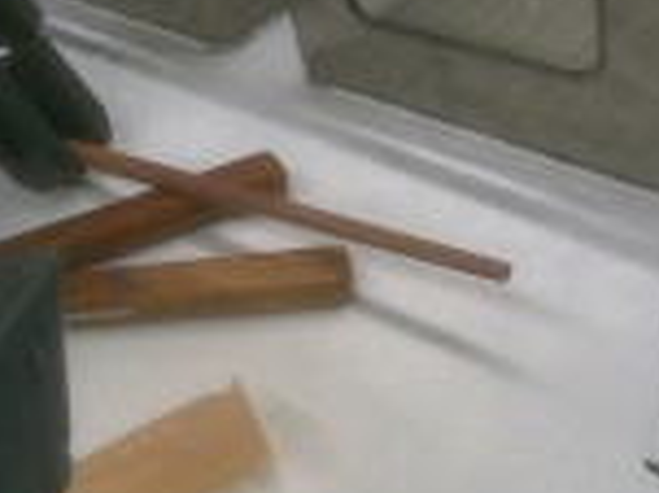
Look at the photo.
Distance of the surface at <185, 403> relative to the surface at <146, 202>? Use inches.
around 3 inches
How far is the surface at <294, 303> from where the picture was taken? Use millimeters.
around 243 millimeters
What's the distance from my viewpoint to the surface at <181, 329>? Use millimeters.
around 248 millimeters
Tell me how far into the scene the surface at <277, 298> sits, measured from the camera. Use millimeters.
around 241 millimeters
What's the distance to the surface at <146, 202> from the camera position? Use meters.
around 0.27 meters
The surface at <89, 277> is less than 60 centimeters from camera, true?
yes
